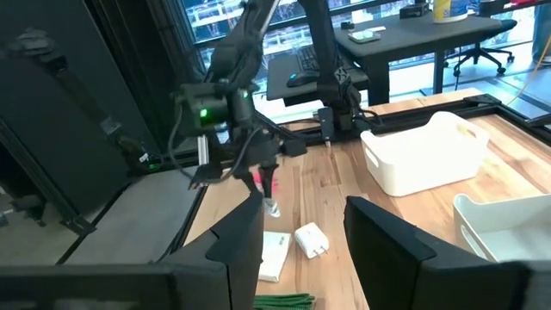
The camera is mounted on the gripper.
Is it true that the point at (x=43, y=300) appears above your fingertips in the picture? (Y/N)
N.
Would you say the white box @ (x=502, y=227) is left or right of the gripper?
Right.
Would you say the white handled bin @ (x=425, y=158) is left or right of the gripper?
Right.
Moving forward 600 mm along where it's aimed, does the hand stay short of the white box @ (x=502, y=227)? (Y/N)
N.
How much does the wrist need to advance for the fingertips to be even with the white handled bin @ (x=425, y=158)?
346 mm.
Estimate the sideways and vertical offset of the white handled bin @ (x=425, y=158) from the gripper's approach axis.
Right: 234 mm, then down: 115 mm.
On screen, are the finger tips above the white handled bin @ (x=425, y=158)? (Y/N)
N.
